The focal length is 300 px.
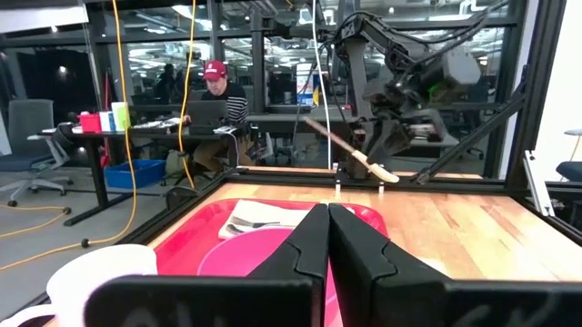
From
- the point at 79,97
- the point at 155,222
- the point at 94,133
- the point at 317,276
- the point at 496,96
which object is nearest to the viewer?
the point at 317,276

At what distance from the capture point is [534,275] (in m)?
0.406

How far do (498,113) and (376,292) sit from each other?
2.550 feet

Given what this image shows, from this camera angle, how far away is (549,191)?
0.691m

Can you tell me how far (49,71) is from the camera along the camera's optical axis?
12.539ft

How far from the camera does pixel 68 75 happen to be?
3.811 m

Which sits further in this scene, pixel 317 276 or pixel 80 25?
pixel 80 25

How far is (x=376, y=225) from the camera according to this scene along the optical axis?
0.536 meters

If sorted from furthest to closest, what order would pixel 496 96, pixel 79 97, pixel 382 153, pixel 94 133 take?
pixel 79 97, pixel 496 96, pixel 94 133, pixel 382 153

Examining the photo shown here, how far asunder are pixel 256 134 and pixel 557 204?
3.218ft

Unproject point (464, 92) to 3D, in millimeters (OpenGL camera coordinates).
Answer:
(272, 119, -467)

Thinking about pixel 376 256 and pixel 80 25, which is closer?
pixel 376 256

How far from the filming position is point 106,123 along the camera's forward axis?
7.560ft

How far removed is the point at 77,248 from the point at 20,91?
3101 millimetres

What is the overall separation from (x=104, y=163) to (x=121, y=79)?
1094 millimetres

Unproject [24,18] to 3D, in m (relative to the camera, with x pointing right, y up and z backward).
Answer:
(-3.416, 1.879, -3.710)

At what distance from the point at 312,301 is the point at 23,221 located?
12.019 ft

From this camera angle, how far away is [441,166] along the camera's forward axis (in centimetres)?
73.8

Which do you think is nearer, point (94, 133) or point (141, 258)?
point (141, 258)

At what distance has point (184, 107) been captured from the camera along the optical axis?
2.279 m

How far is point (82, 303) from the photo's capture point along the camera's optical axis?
248mm

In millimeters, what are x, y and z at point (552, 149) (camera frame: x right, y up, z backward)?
(2281, 154, -2571)

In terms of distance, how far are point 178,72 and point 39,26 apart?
1852 mm
